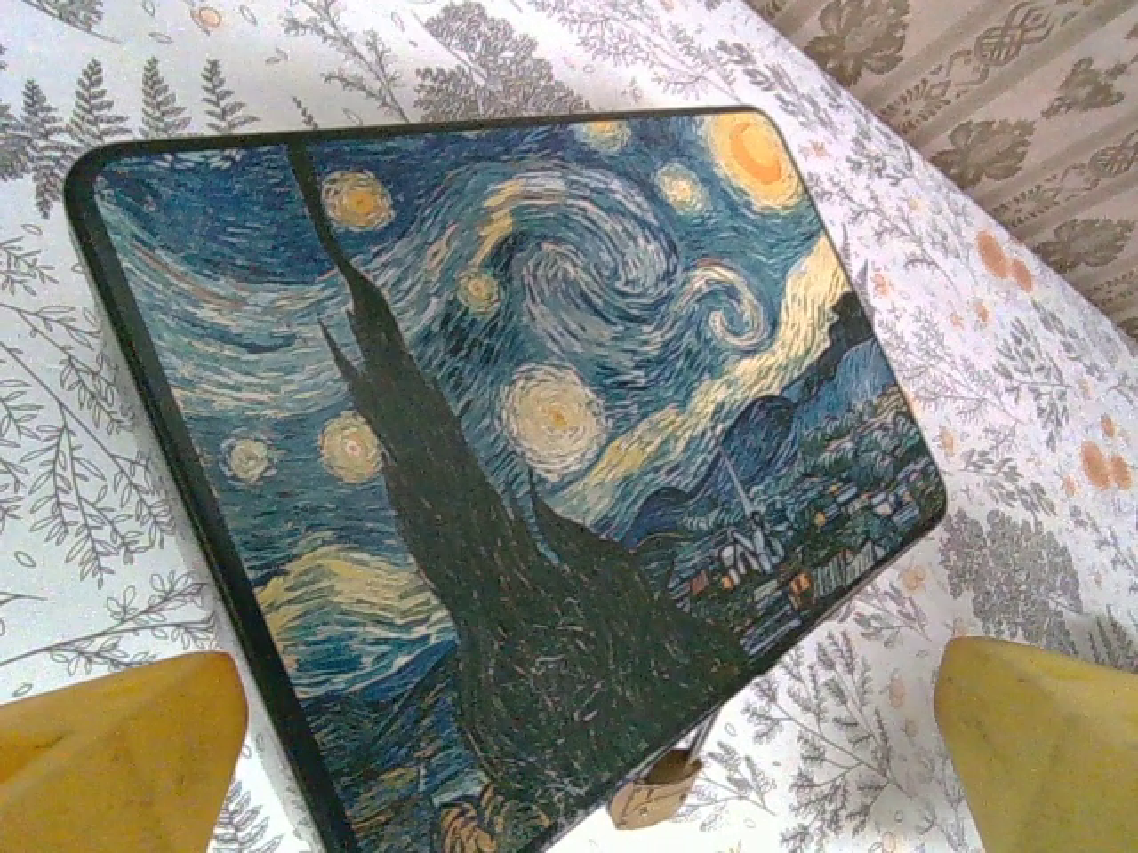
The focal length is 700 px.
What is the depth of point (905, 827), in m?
0.327
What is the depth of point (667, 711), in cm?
17.8
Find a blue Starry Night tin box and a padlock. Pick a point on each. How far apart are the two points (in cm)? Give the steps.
Blue Starry Night tin box: pixel (516, 427), depth ≈ 17.8 cm
Padlock: pixel (653, 793), depth ≈ 23.9 cm
Difference across the image ≈ 13.4 cm
Depth difference = 23.9 - 17.8 = 6.1 cm
Total distance = sqrt(difference across the image^2 + depth difference^2) = sqrt(13.4^2 + 6.1^2) = 14.7 cm
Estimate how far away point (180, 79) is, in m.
0.245
